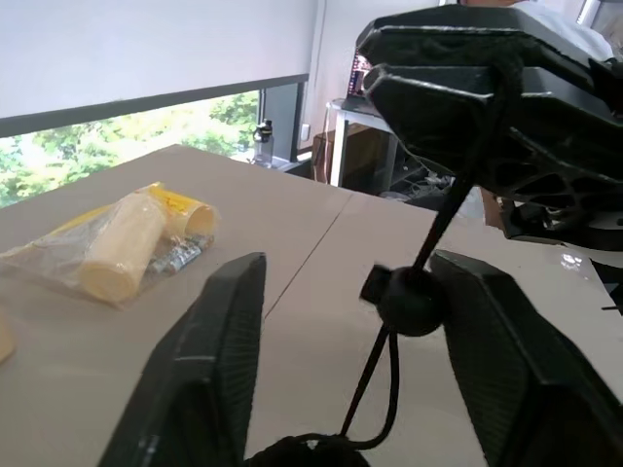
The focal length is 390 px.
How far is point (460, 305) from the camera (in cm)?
8.3
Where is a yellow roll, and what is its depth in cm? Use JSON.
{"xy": [118, 257], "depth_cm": 35.4}
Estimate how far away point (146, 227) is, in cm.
40.0
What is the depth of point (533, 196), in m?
0.08
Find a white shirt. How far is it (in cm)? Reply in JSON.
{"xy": [559, 24], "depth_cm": 7.9}
